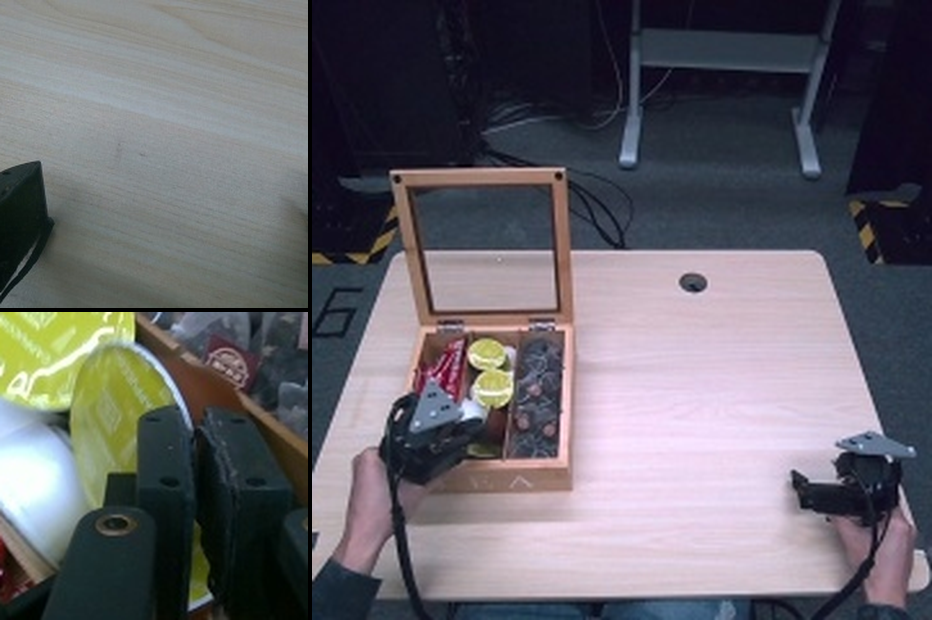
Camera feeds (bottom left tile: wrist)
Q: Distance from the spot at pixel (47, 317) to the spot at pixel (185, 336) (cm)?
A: Around 4.6 centimetres, point to point.
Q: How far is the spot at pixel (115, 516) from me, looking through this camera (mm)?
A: Maybe 73 millimetres.
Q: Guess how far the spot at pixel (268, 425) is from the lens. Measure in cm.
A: 12.8 centimetres or so.
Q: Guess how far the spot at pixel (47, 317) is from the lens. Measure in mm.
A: Roughly 143 millimetres from the viewpoint.
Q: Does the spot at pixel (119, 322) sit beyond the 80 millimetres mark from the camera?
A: Yes.
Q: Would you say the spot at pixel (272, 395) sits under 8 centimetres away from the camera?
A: No.
